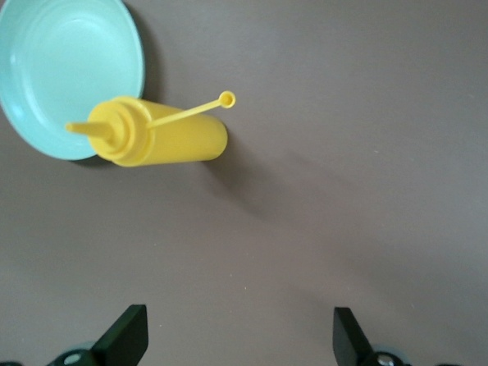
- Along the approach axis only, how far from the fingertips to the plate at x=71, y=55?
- 22.8 centimetres more.
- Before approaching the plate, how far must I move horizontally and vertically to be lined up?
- The move is 21.1 centimetres left and 20.1 centimetres up.
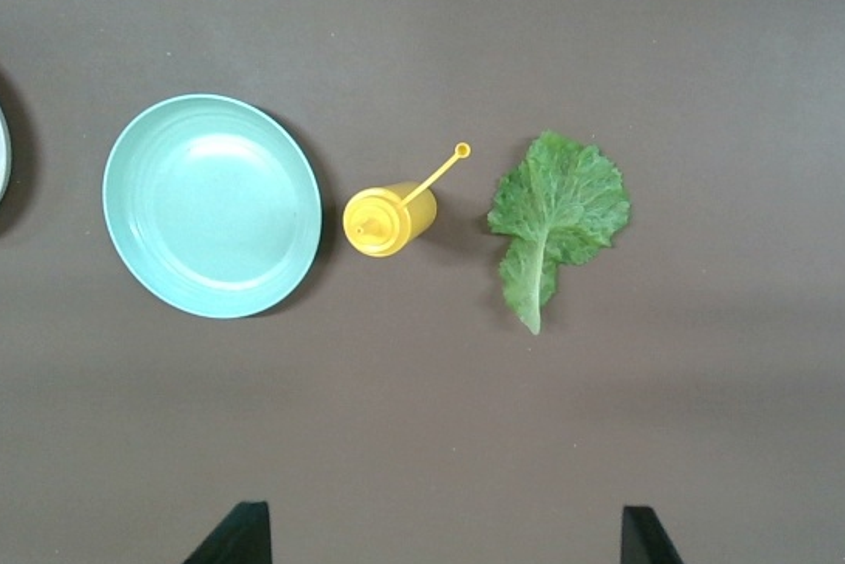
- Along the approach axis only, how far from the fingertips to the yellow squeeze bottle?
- 24.8 centimetres more.
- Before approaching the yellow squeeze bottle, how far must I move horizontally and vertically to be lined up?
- The move is 5.7 centimetres left and 8.8 centimetres up.
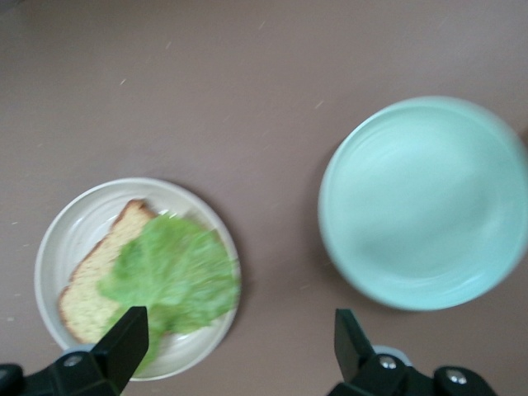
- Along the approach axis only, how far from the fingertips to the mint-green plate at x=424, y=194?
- 15.9 centimetres more.
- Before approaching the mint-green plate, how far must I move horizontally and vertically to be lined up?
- The move is 17.1 centimetres right and 4.7 centimetres up.
